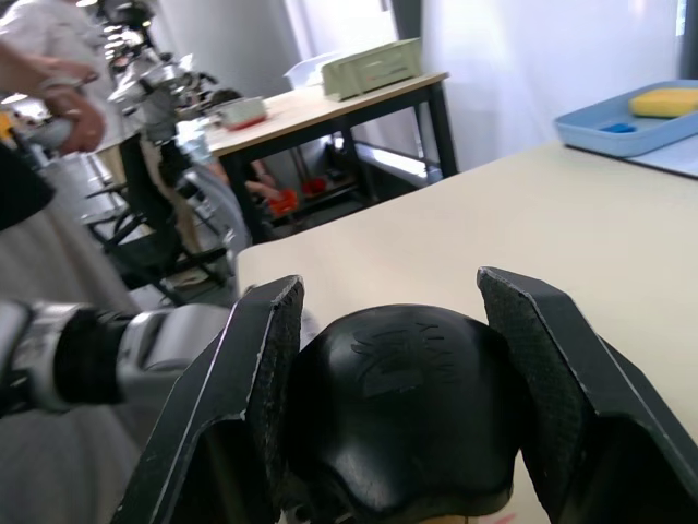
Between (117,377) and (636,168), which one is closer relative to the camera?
(117,377)

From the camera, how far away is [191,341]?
269 mm

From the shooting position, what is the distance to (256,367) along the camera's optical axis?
0.209 feet

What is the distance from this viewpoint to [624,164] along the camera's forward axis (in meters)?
0.570

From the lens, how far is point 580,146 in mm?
642

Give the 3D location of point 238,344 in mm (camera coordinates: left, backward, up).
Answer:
(17, -68, -13)

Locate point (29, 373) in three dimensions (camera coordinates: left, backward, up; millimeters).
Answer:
(198, -266, -71)

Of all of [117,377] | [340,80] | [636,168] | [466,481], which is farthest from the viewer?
[340,80]

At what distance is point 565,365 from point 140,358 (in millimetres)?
262

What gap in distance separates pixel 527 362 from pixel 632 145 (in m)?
0.611

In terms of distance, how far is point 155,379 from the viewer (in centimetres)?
26.3

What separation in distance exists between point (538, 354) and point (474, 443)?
0.058 ft

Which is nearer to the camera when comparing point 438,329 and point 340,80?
point 438,329

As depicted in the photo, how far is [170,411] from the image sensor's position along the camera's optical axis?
6.0 centimetres

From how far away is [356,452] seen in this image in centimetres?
6.5

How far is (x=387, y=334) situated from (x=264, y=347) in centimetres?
2.3

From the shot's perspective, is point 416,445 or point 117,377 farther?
point 117,377

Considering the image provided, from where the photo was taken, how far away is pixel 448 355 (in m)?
0.074

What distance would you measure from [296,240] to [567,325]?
627 millimetres

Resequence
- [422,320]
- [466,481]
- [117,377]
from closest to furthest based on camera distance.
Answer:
[466,481]
[422,320]
[117,377]

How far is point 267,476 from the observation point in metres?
0.063

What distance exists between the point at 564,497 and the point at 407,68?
4.669 feet

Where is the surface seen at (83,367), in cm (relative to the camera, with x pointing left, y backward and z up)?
(16.7, -27.1, -6.8)
